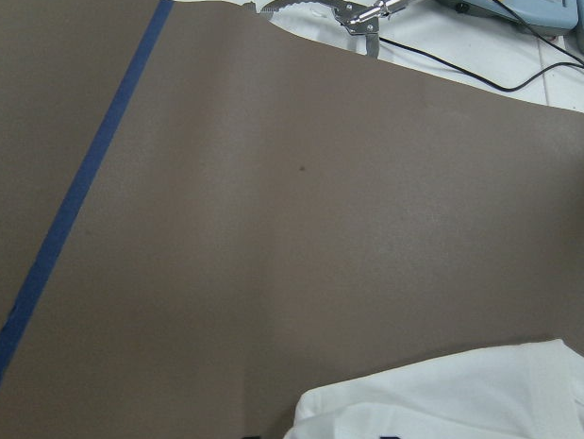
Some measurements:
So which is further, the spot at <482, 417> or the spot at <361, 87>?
The spot at <361, 87>
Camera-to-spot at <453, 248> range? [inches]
Approximately 10.8 inches
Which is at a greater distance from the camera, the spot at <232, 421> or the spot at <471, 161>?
The spot at <471, 161>
